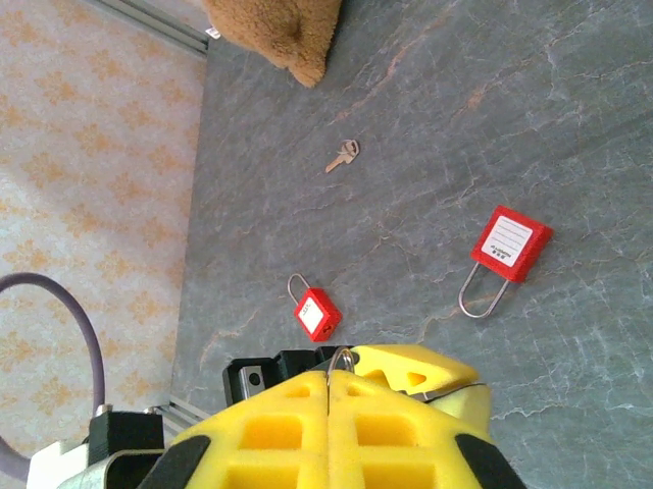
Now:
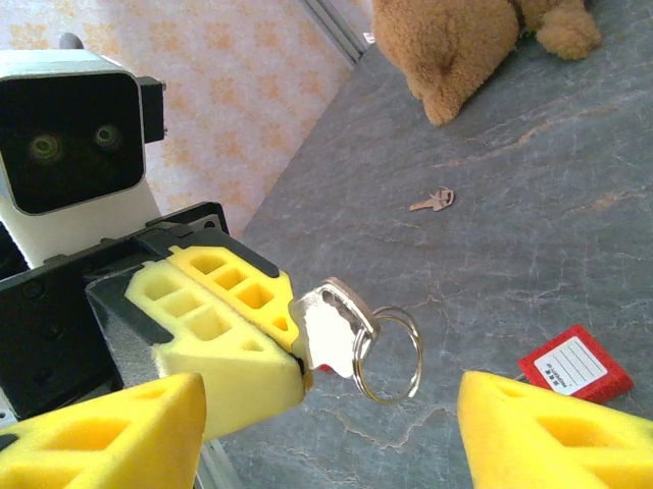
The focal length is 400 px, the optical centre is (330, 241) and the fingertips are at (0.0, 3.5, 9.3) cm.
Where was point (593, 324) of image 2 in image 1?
[508, 199]
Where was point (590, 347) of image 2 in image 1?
[514, 219]
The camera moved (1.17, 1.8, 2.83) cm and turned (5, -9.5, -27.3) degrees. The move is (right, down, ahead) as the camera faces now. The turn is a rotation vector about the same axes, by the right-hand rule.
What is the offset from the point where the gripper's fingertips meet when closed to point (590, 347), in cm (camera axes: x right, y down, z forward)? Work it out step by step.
Same point in image 1: (514, 219)
Lens distortion: small, but the shift is too small to rely on once the turn is undone
Depth ≈ 22.9 cm
Right of the camera ≈ 15.1 cm
Down from the camera ≈ 6.2 cm
Offset = (right, down, depth) - fingertips = (15.1, 6.2, 22.9) - (0.0, 3.5, 9.3) = (15.1, 2.7, 13.6) cm
Between the fingers? no
